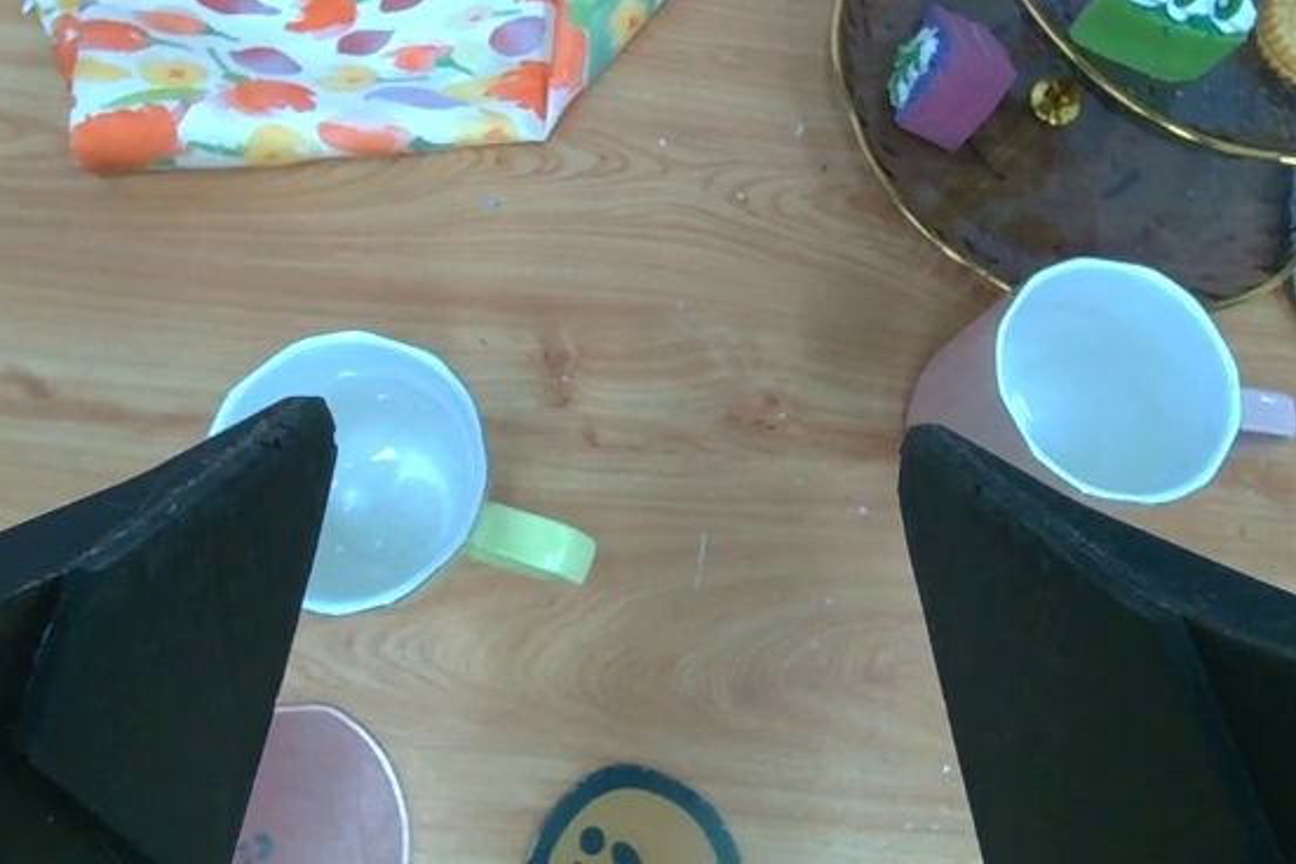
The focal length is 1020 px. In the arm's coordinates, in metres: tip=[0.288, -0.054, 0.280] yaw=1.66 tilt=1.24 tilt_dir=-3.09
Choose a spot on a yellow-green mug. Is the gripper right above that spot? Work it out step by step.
Yellow-green mug: at (412, 513)
Spot straight below the gripper: (568, 570)
Offset right in the image ≈ -0.059 m
Offset up in the image ≈ 0.030 m
Image right, in the arm's axes = (cos(yaw), sin(yaw)) = (cos(1.66), sin(1.66)) = (-0.089, 0.996)
Image up, in the arm's axes = (-sin(yaw), cos(yaw)) = (-0.996, -0.089)
Move = offset right × image right + offset up × image up = -0.059 × (-0.089, 0.996) + 0.030 × (-0.996, -0.089) = (-0.025, -0.061) m
Goal = tip + move = (0.288, -0.054) + (-0.025, -0.061) = (0.263, -0.115) m
Length of the move = √((-0.025)² + (-0.061)²) = 0.066 m
Lined up (within 0.02 m)? 0.066 ≥ 0.02, so no
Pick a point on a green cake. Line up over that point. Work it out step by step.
Green cake: at (1170, 12)
Spot straight below the gripper: (568, 570)
Offset right in the image ≈ 0.190 m
Offset up in the image ≈ 0.176 m
Image right, in the arm's axes = (cos(yaw), sin(yaw)) = (cos(1.66), sin(1.66)) = (-0.089, 0.996)
Image up, in the arm's axes = (-sin(yaw), cos(yaw)) = (-0.996, -0.089)
Move = offset right × image right + offset up × image up = 0.190 × (-0.089, 0.996) + 0.176 × (-0.996, -0.089) = (-0.192, 0.174) m
Goal = tip + move = (0.288, -0.054) + (-0.192, 0.174) = (0.096, 0.120) m
Length of the move = √((-0.192)² + 0.174²) = 0.259 m
Lined up before the move (within 0.02 m)? 0.259 ≥ 0.02, so no
